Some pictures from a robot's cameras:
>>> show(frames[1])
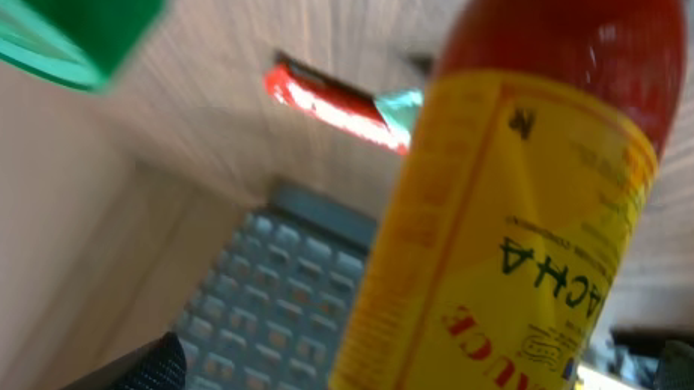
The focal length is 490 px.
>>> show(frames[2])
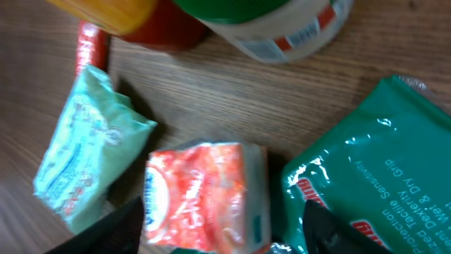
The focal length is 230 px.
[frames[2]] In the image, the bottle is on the left.
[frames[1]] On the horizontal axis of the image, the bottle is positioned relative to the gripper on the right.
